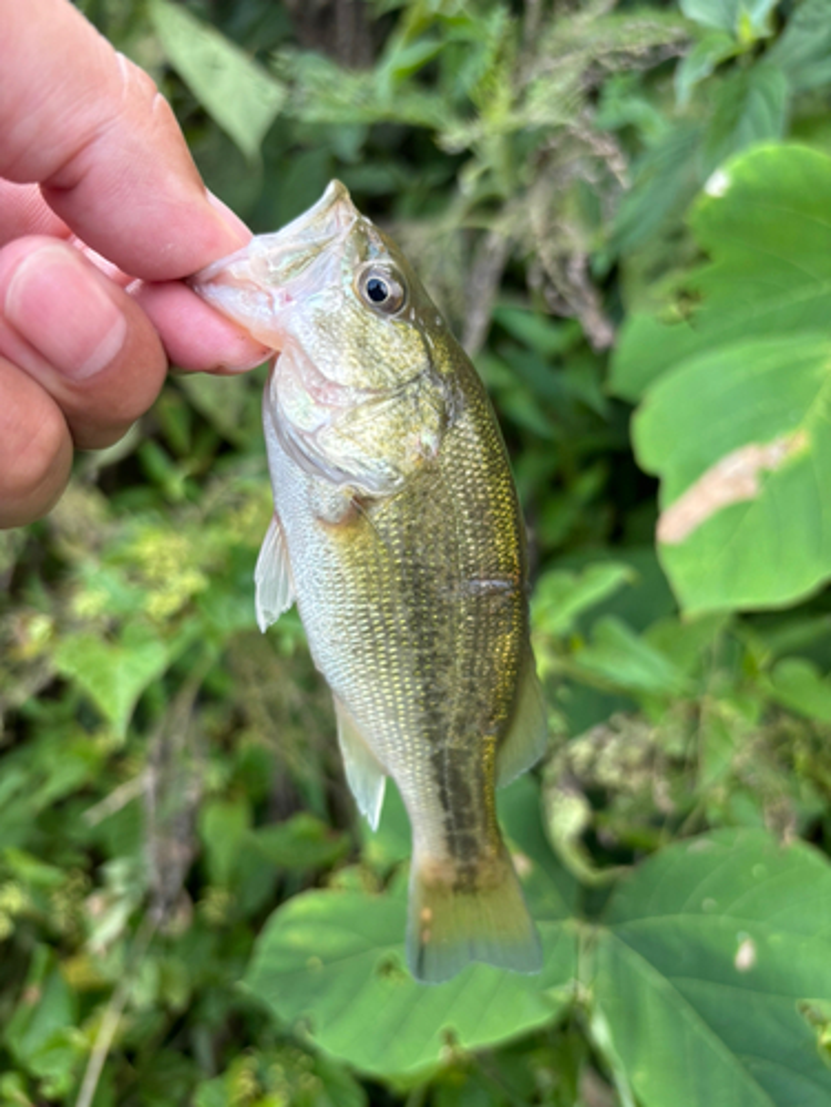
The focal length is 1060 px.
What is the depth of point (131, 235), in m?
0.189
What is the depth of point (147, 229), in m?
0.188
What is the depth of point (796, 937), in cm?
23.6
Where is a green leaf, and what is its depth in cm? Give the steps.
Location: (375, 981)
Edges: (267, 1001), (572, 930)
Size in the image = √((572 - 267)² + (1001 - 930)²) = 313 px
True size ≈ 7.5 cm
Distance = focal length · true size / size in the image = 1060 · 7.5 / 313 = 25.4 cm
